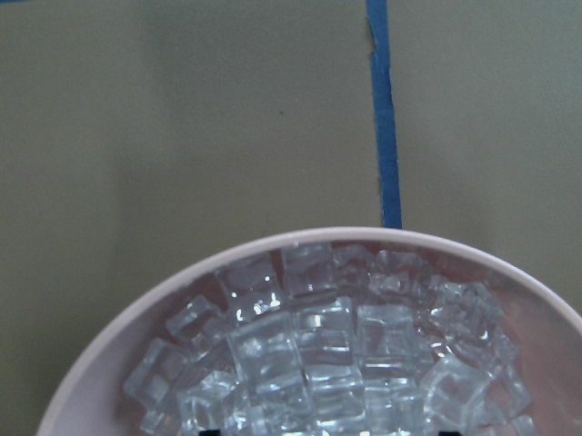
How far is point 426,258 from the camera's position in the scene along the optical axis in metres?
0.166

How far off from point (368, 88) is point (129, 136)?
12.1cm

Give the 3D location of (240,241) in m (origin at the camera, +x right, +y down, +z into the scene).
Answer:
(-0.027, 0.013, 0.218)

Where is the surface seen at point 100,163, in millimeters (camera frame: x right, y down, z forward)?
(-95, -26, 209)

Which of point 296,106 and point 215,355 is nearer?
point 215,355

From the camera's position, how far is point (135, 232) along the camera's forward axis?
21.5cm

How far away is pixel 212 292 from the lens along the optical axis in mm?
178

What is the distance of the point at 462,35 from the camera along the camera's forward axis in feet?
0.683

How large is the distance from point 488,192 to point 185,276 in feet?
0.560

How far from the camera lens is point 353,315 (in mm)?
172

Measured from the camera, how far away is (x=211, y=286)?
0.175 metres

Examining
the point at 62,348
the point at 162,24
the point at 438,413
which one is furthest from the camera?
the point at 62,348

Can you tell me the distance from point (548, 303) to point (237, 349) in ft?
0.338

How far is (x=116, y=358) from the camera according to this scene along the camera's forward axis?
0.495 ft

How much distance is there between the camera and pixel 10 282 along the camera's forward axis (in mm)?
216

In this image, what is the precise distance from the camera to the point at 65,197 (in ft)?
0.691

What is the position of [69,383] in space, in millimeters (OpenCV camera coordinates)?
(-64, 48, 121)

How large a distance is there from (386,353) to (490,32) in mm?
164

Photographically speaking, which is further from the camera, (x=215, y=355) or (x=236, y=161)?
(x=236, y=161)

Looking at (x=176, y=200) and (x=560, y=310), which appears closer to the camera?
(x=560, y=310)

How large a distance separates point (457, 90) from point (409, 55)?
3.0cm

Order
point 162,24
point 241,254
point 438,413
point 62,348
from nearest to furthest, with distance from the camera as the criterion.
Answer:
point 241,254 → point 438,413 → point 162,24 → point 62,348

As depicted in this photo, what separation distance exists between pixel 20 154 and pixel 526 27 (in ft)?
0.850
